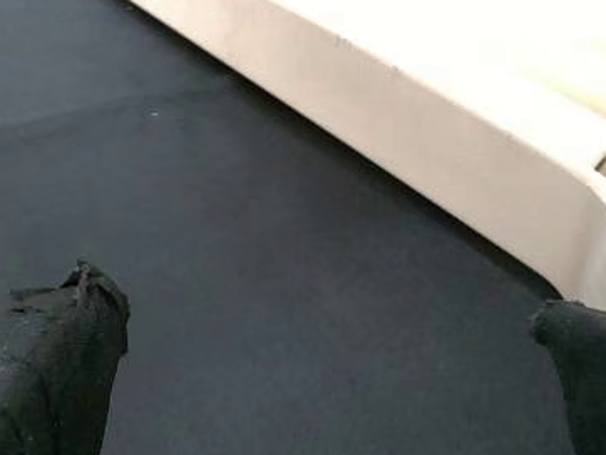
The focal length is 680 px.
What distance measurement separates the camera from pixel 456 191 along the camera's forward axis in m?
0.215

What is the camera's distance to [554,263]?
0.198 metres

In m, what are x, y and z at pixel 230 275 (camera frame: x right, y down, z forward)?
(-0.022, 0.014, 0.208)

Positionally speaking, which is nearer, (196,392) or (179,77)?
(196,392)

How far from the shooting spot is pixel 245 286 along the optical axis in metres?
0.205

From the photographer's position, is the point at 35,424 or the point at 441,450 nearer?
the point at 35,424

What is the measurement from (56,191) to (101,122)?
0.041 meters

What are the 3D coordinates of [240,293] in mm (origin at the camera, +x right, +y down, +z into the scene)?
(-19, 19, 203)

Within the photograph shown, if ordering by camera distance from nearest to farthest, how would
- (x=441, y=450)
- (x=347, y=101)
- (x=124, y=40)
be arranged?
(x=441, y=450), (x=347, y=101), (x=124, y=40)

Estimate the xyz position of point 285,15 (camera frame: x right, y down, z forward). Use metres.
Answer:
(-0.006, -0.074, 0.238)

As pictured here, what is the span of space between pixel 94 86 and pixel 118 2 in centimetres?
7.5

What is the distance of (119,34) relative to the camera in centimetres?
30.9

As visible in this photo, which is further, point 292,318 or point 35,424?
point 292,318

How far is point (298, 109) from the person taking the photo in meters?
0.254

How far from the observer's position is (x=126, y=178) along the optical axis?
237 millimetres

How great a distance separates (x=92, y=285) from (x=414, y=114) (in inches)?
5.67

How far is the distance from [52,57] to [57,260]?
0.400 ft

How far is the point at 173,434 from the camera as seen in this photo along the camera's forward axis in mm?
169

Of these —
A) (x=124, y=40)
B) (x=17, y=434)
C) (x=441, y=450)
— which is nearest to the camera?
(x=17, y=434)

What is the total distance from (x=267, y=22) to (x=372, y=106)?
5.4 cm

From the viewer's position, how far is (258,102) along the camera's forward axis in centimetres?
27.5

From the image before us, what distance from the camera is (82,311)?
0.085 m
